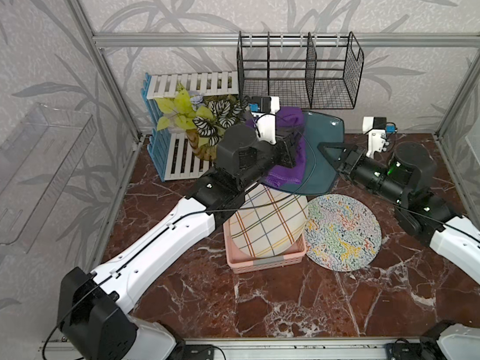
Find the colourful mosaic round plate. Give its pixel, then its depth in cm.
(343, 233), 95.9 cm
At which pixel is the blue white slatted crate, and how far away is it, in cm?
(168, 151), 115.2 cm
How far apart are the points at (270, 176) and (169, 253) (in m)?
0.266
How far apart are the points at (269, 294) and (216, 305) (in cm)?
14.1
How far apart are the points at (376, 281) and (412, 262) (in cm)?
12.8
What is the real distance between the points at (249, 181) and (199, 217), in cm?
12.1
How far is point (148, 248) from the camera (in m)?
0.460
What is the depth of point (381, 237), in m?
0.945
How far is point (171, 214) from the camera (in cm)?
50.6
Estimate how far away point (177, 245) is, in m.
0.483
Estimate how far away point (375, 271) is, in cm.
89.4
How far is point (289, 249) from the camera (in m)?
0.862
